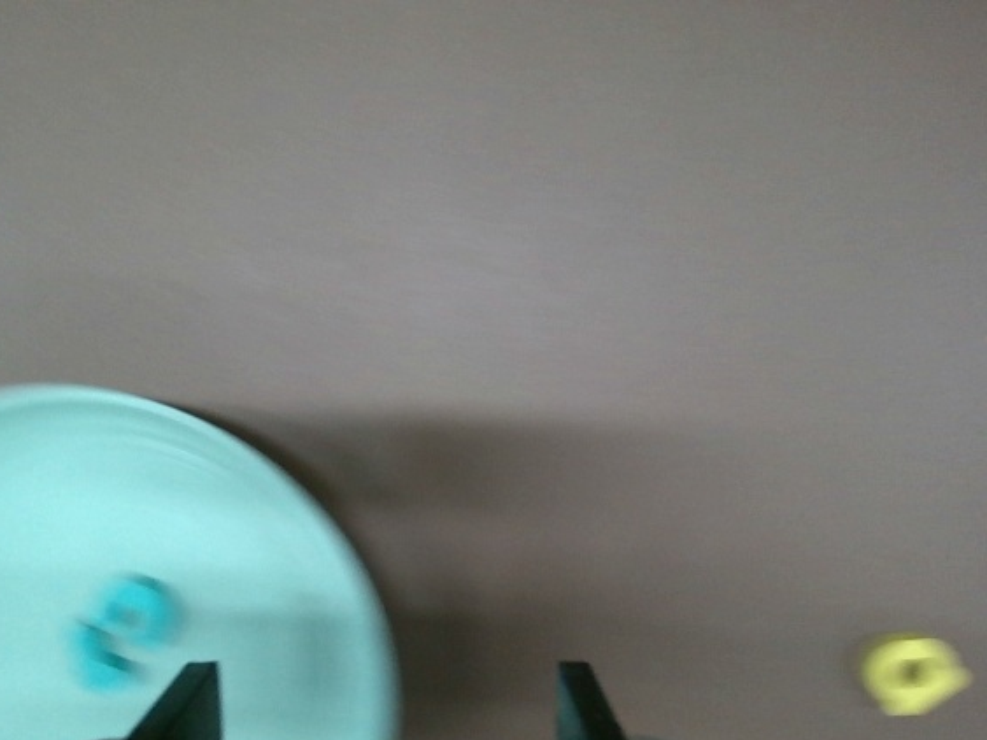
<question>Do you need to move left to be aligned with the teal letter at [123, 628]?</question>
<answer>Yes</answer>
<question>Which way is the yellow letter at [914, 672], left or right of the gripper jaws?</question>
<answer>Right</answer>
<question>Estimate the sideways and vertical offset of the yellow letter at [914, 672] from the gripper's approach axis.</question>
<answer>Right by 7.0 inches and down by 1.1 inches</answer>
